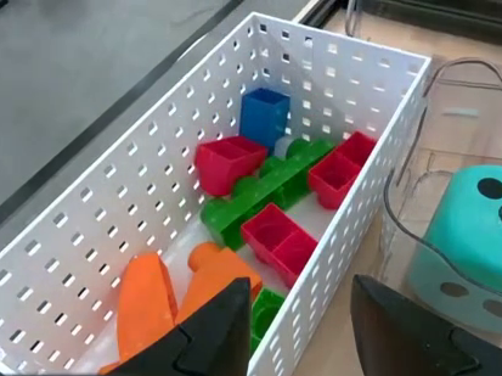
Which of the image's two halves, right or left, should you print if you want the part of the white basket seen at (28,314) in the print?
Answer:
left
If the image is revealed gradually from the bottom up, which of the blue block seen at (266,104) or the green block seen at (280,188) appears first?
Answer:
the green block
